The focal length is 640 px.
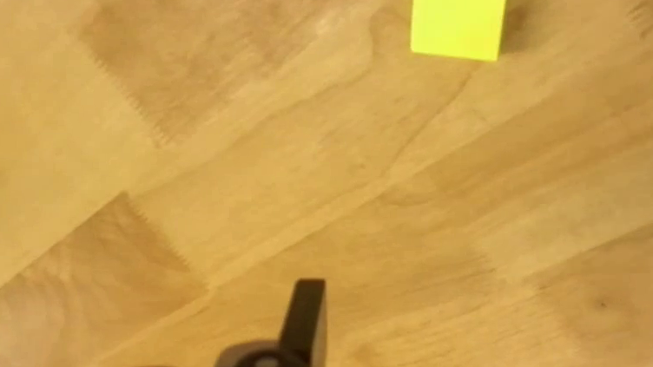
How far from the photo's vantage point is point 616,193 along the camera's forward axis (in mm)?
281

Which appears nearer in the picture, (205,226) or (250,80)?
(250,80)

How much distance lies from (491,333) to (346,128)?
13.8 centimetres

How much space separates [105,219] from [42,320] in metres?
0.117

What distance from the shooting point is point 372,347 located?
14.57 inches

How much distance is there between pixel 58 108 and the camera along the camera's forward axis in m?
0.357

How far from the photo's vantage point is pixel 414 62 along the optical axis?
0.283 m

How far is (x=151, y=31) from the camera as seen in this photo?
12.53 inches

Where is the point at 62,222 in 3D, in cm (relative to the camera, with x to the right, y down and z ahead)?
(-15.9, 2.4, 39.9)

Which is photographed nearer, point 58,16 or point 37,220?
point 58,16

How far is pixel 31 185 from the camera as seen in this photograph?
1.285 feet

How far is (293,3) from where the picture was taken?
289 mm

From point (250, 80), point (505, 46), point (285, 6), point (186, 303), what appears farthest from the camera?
point (186, 303)

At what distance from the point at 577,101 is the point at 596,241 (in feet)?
0.236

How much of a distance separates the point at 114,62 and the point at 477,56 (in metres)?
0.186

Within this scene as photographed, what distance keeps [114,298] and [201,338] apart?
0.202 feet

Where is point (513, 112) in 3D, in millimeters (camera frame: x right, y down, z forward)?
(83, -31, 279)

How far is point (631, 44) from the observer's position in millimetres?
251

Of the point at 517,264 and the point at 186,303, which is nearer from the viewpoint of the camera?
the point at 517,264

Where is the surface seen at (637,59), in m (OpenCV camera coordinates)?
(0.126, -0.050, 0.253)

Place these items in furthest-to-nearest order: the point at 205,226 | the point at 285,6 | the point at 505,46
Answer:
the point at 205,226 > the point at 285,6 > the point at 505,46

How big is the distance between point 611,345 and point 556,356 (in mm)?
30

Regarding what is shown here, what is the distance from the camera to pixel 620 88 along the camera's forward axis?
0.853 ft
